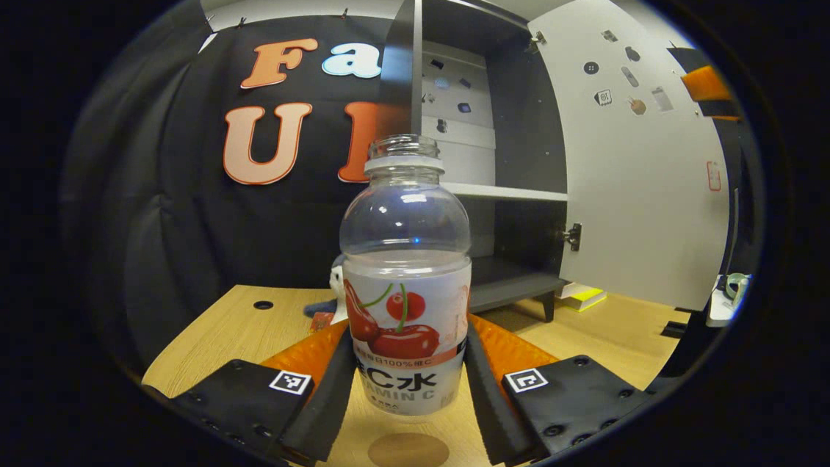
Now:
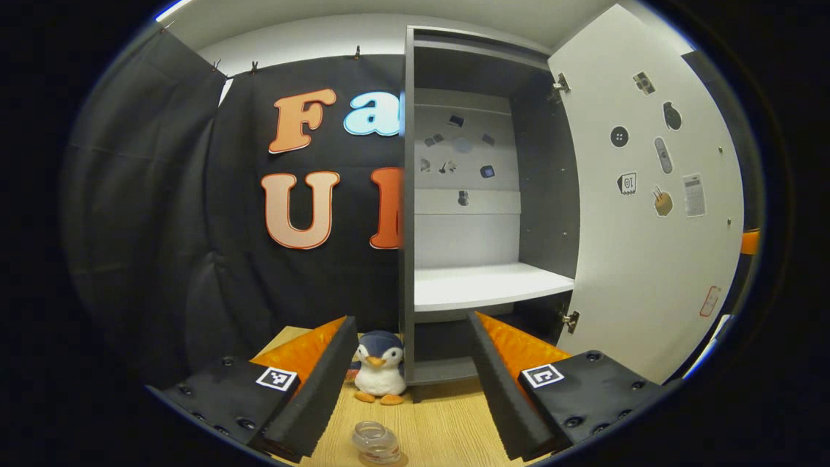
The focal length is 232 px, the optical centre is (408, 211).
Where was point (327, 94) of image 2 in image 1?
[310, 42]
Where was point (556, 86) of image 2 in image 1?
[534, 39]
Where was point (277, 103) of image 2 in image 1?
[257, 49]
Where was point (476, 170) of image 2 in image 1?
[454, 105]
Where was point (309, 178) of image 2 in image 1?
[279, 109]
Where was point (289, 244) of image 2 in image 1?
[245, 180]
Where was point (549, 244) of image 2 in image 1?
[530, 167]
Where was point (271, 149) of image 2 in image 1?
[243, 85]
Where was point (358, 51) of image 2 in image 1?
[345, 12]
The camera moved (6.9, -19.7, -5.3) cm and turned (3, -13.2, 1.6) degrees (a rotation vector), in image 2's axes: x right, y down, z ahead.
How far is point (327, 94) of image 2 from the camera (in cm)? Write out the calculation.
Same point in image 1: (310, 42)
Lens distortion: too large to triangulate
Depth by eye ≈ 80.8 cm
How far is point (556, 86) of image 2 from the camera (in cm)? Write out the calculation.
Same point in image 1: (534, 39)
Lens distortion: too large to triangulate
Depth by eye ≈ 38.9 cm
